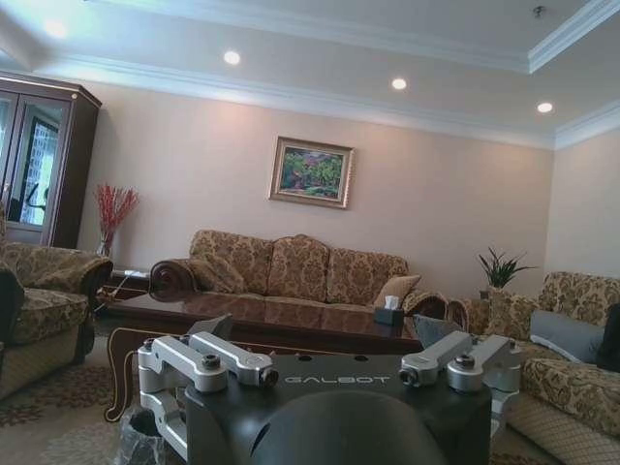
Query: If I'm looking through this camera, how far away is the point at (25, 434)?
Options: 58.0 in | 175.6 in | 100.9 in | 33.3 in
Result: 58.0 in
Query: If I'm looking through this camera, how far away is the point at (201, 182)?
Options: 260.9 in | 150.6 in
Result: 150.6 in
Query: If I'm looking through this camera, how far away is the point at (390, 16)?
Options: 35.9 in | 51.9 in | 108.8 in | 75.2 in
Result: 108.8 in
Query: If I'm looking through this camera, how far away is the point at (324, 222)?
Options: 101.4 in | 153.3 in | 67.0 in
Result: 153.3 in
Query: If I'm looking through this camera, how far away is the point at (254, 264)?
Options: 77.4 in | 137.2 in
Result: 137.2 in
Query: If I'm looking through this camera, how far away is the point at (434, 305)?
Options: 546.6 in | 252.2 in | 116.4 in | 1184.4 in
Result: 116.4 in
